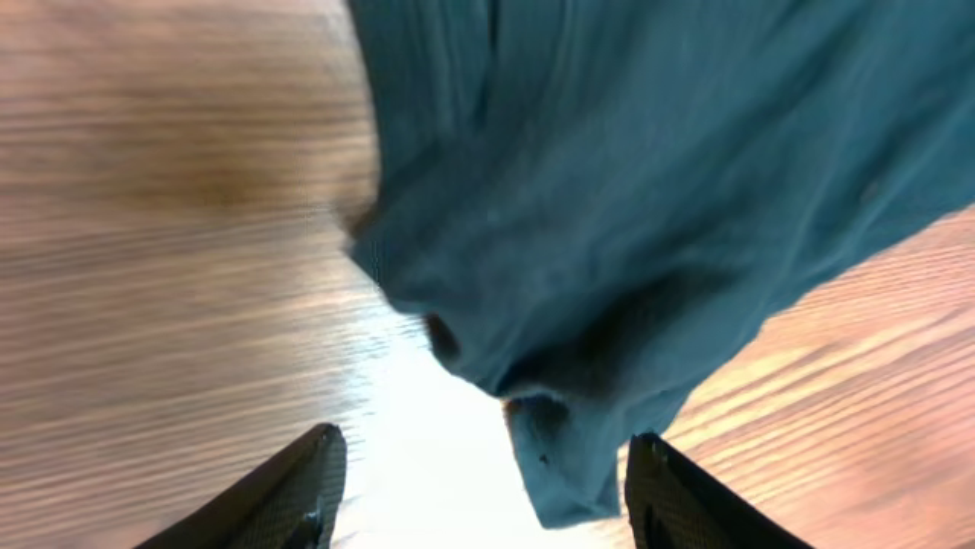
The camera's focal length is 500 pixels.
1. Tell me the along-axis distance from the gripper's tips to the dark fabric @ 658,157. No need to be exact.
0.09 m
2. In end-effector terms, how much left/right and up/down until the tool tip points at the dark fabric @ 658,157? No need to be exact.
right 0.05 m, up 0.04 m
